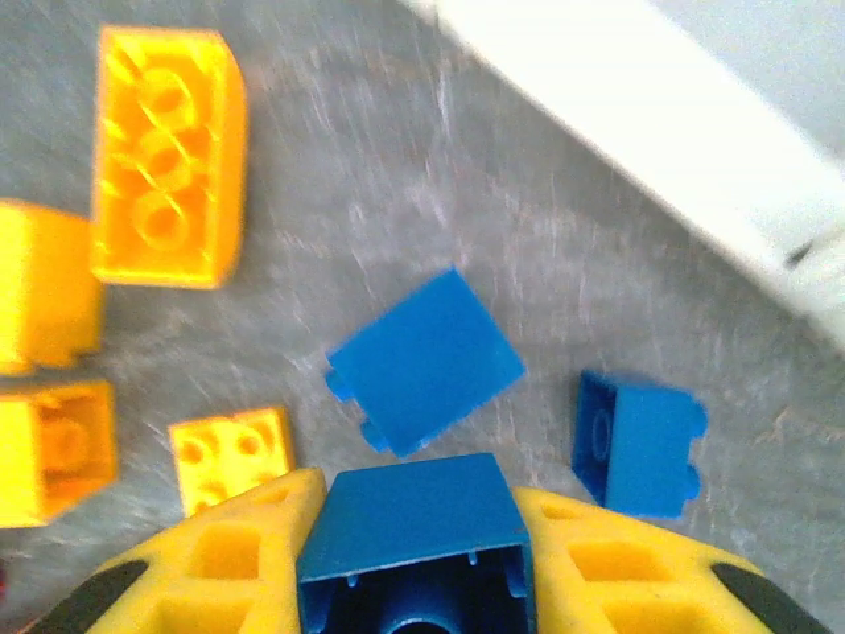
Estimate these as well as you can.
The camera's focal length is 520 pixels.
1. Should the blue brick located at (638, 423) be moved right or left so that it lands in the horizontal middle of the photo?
left
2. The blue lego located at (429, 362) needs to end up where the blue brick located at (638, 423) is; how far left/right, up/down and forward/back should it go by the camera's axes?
right 0.051 m / down 0.015 m / back 0.000 m
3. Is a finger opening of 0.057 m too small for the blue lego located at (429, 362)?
no
